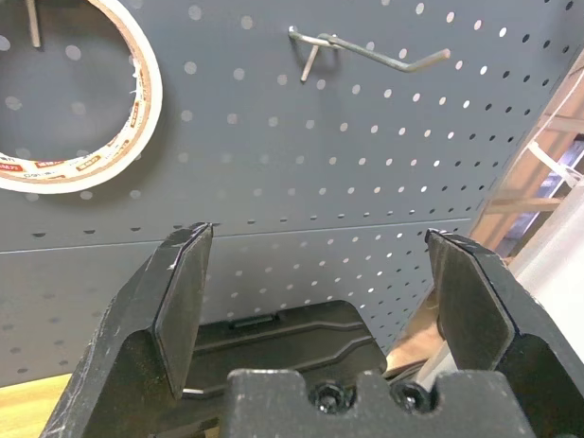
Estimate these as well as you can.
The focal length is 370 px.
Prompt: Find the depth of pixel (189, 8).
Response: I'd estimate 16.3 cm.

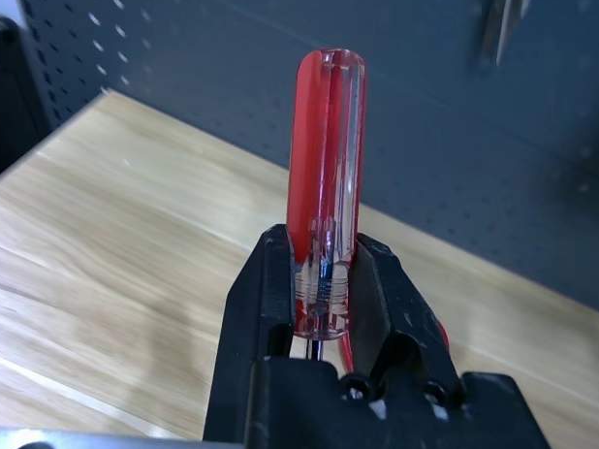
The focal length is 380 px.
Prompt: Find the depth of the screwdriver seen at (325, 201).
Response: I'd estimate 11.7 cm.

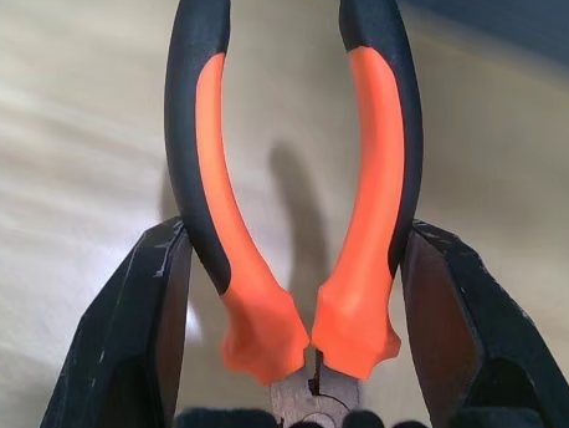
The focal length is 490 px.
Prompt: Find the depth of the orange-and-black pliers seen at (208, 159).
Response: I'd estimate 10.9 cm.

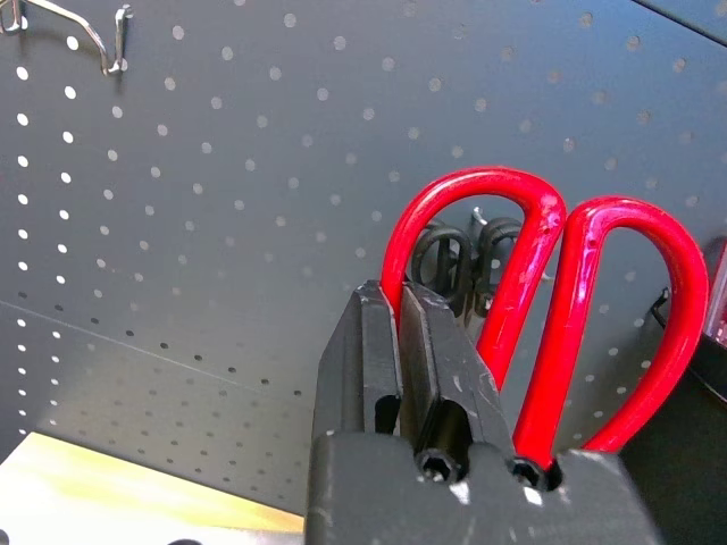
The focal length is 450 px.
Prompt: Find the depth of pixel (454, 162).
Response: I'd estimate 22.0 cm.

